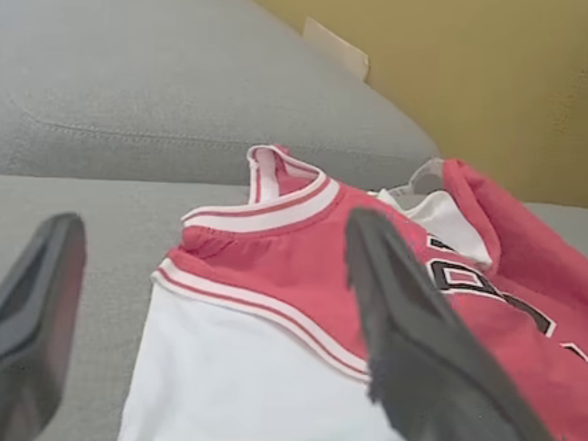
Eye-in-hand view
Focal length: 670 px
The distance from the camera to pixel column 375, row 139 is 0.814 m.
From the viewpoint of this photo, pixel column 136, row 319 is 0.327 m away.
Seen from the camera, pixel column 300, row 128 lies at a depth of 0.763 m.
